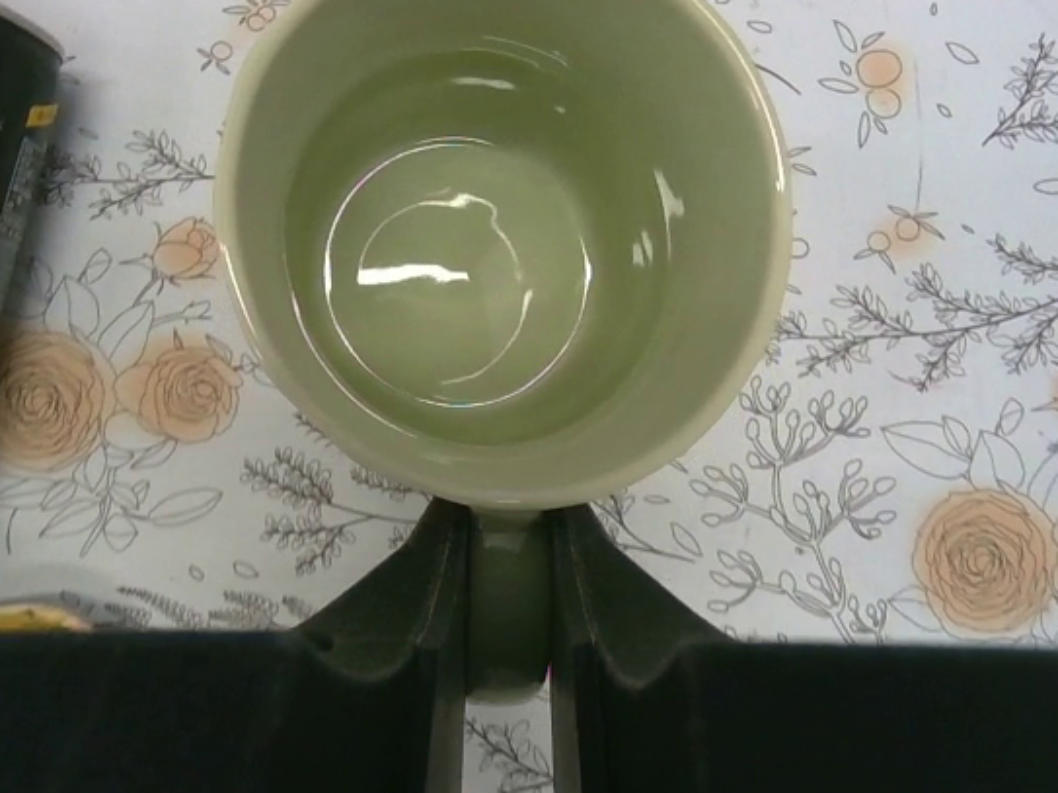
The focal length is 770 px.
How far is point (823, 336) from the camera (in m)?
0.209
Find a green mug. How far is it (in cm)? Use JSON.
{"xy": [505, 217], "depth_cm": 15.3}
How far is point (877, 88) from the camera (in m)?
0.214
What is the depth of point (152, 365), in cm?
20.8
